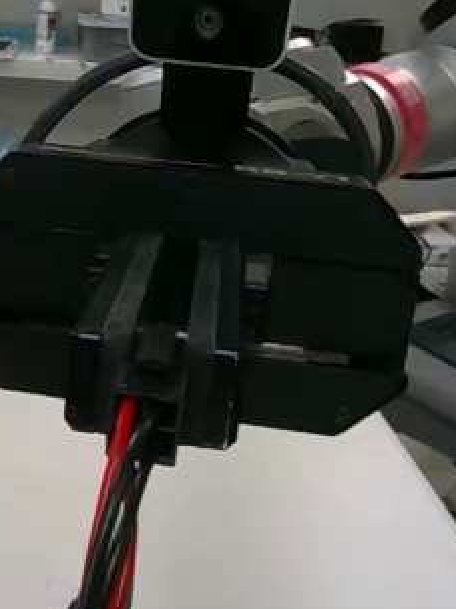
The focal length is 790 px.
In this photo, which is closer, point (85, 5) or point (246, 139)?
point (246, 139)

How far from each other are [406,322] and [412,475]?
2.277ft

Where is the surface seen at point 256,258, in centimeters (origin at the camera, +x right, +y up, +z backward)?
(0.6, 1.1, -18.2)

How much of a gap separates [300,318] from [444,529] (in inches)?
25.60

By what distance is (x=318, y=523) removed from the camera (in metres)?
0.76

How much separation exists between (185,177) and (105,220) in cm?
2.1

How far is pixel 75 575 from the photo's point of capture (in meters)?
0.64

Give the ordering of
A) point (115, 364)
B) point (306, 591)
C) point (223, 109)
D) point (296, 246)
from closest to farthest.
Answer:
point (115, 364)
point (296, 246)
point (223, 109)
point (306, 591)

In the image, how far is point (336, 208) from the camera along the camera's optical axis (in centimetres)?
17.8

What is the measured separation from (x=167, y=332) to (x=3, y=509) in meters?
0.62

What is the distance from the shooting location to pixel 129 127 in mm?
226

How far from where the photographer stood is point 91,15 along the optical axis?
8.038ft

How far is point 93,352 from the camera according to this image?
0.13 metres

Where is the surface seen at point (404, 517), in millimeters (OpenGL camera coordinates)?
(165, -200, -783)

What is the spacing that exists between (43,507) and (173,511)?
11.9cm

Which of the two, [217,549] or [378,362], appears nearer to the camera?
[378,362]

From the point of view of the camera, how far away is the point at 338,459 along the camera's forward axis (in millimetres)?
852

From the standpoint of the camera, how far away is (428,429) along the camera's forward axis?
6.574ft

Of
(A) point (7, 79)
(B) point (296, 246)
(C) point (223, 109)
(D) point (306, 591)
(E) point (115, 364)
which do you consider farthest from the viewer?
(A) point (7, 79)

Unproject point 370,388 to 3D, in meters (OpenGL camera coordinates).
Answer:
(0.033, -0.019, -0.190)

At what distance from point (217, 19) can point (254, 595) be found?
0.55 metres

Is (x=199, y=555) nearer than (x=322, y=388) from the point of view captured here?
No

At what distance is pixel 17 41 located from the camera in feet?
8.40
